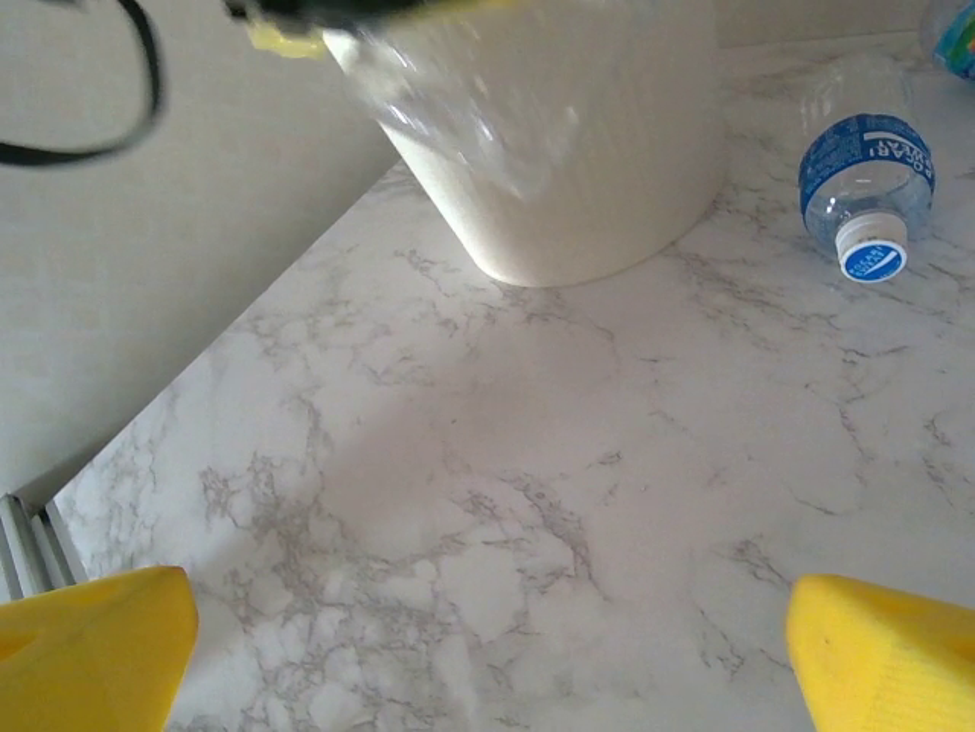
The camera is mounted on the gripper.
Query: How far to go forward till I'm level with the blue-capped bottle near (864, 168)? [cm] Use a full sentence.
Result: In the pointing direction, the distance still to close between the jaws and the blue-capped bottle near (864, 168) is 25.7 cm.
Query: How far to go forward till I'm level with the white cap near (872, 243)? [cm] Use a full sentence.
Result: The approach depth from the fingertips to the white cap near (872, 243) is about 22.7 cm.
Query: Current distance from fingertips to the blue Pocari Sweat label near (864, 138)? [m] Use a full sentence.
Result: From the end effector fingertips to the blue Pocari Sweat label near (864, 138) it is 0.338 m.
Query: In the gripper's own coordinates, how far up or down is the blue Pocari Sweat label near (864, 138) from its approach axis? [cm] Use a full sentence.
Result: In the tool frame, the vertical correction needed to align with the blue Pocari Sweat label near (864, 138) is 5.3 cm up.
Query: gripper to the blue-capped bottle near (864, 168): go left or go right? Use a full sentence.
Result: Relative to my fingers, the blue-capped bottle near (864, 168) is on my right.
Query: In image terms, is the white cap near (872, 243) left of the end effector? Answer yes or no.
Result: no
